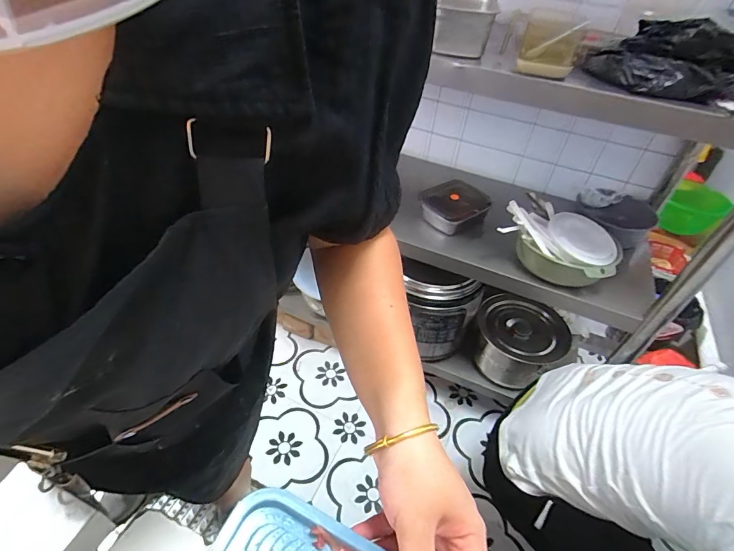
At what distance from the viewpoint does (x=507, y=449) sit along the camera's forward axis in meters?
0.798

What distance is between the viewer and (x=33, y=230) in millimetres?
165

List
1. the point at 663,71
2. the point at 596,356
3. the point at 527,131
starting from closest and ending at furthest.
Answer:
the point at 663,71
the point at 527,131
the point at 596,356

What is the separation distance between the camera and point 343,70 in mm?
190

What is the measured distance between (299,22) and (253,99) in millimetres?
37

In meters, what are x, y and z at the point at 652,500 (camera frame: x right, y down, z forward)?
(0.420, 0.331, 0.593)

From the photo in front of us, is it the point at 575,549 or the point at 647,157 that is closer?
the point at 575,549

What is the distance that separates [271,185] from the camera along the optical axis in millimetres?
204

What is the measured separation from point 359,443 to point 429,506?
1.033 metres

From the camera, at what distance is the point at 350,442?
3.990ft

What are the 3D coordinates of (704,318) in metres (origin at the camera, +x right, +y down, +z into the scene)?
(1.437, 0.185, 1.733)

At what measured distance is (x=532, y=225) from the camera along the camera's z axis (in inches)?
36.41

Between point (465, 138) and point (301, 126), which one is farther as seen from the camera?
point (465, 138)

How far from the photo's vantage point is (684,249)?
199.5 centimetres

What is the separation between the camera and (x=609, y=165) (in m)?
1.132

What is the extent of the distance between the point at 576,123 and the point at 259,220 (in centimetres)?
118.7

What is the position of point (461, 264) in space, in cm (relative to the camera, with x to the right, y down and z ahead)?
(26.4, -3.0, 113.6)

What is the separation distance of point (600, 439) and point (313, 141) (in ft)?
2.363

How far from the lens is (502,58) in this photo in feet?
2.574

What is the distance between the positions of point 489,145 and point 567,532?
3.369 ft

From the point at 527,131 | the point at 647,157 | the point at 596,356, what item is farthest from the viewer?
the point at 596,356

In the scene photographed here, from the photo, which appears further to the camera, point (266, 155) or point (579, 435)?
point (579, 435)

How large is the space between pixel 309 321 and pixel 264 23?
1.280 metres
